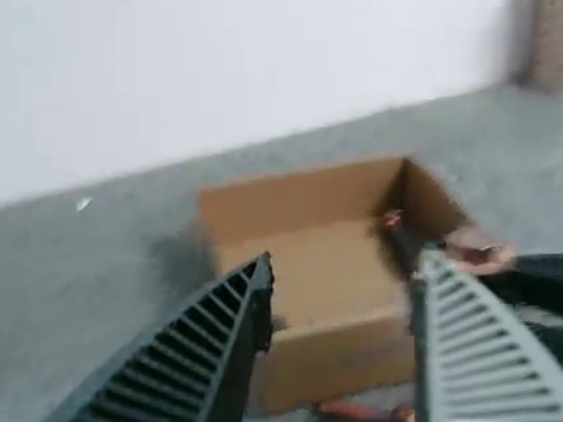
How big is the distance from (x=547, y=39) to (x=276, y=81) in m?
0.297

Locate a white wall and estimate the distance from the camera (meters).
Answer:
[148,16], 0.468 meters

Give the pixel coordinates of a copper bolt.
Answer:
(351,409)

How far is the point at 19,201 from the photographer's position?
498mm

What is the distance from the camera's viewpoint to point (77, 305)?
389 millimetres

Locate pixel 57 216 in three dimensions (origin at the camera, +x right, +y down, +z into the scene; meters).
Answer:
(-0.174, 0.004, 0.477)

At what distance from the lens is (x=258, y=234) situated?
42.6 centimetres

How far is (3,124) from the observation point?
1.517 ft

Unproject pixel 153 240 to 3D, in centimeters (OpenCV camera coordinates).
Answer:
(-9.4, 2.2, 44.5)

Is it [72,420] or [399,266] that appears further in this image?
[399,266]

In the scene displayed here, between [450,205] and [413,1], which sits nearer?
[450,205]

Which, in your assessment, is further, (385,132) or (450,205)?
(385,132)

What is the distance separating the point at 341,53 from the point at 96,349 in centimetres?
34.7

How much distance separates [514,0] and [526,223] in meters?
0.301

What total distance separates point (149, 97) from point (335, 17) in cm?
18.3

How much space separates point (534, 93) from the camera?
63.3 cm

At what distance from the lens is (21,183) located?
491 mm

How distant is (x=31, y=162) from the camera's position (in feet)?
1.594

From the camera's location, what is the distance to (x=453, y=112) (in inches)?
23.82
